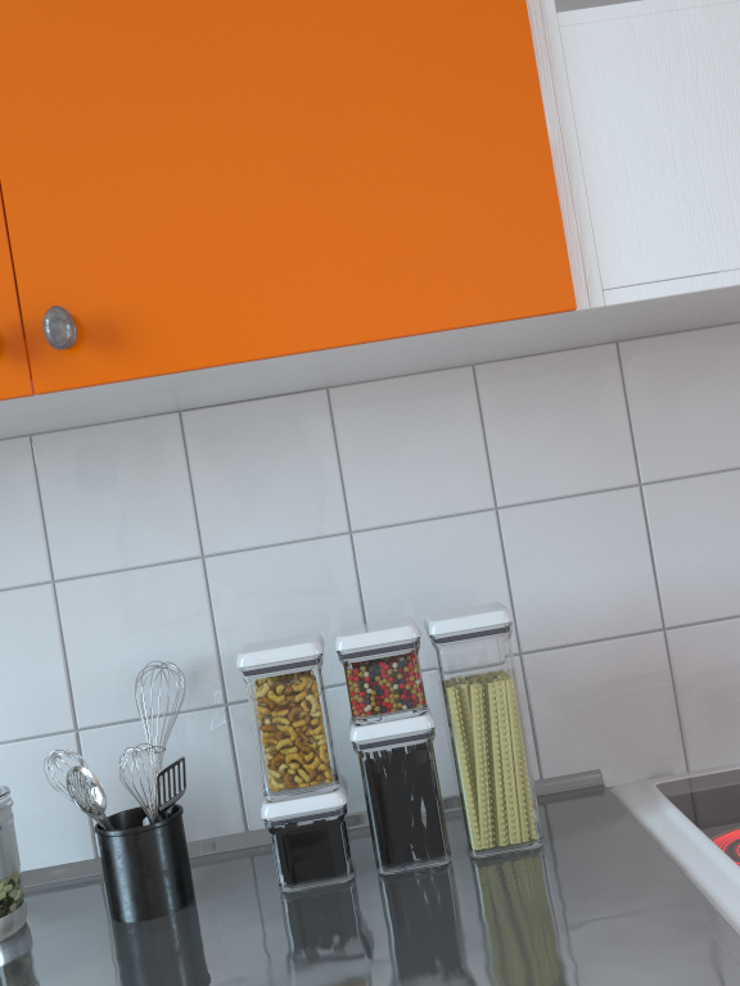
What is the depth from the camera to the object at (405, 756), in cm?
126.2
